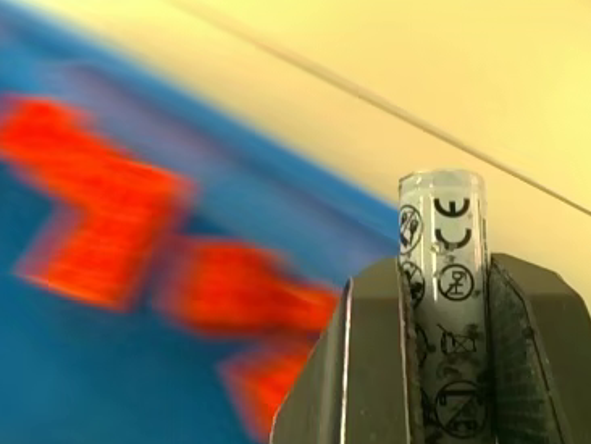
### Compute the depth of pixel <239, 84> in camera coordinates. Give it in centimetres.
About 28.4 cm.

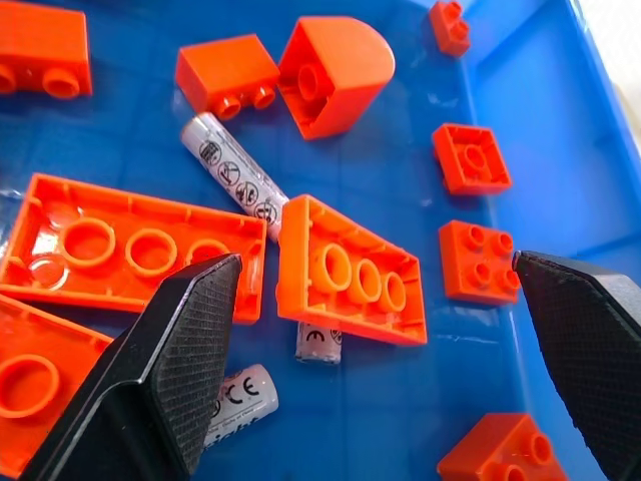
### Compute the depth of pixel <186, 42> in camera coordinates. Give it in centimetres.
About 15.5 cm.

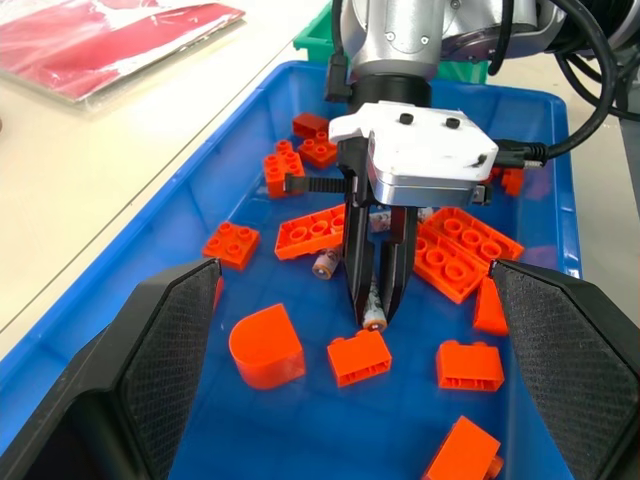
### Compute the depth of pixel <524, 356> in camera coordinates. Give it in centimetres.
About 8.6 cm.

